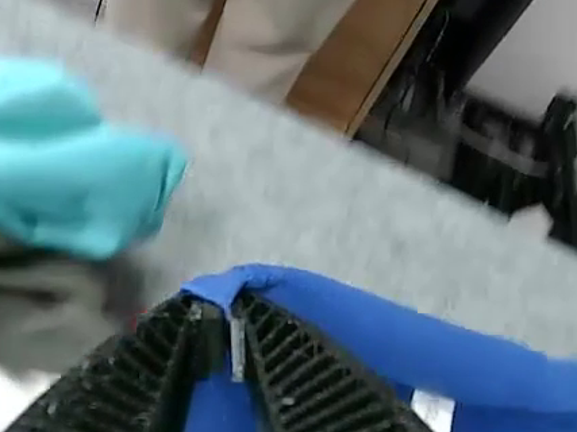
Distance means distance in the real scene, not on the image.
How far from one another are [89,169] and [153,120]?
0.168 meters

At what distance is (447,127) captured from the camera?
4.622 ft

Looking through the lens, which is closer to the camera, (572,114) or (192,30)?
(192,30)

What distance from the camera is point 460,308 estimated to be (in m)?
0.365

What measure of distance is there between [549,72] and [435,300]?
1160 millimetres

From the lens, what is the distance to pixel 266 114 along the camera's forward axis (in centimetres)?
42.2

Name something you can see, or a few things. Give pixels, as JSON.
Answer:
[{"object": "blue shirt", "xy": [537, 421]}, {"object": "wooden cabinet", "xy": [402, 16]}]

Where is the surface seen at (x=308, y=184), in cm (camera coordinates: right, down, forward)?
(1.3, -2.0, 39.4)

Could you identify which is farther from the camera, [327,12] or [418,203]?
[327,12]

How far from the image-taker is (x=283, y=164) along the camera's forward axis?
0.398 m

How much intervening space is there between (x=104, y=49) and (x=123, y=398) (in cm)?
37.6

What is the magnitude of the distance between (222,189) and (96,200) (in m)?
0.141

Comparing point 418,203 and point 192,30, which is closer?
point 418,203

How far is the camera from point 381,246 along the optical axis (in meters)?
0.378

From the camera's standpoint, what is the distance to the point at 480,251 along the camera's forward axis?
0.393 metres

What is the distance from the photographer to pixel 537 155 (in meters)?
1.415

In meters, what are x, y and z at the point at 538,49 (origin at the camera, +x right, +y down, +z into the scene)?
(0.532, -0.357, 1.347)

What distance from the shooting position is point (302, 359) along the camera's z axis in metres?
0.106
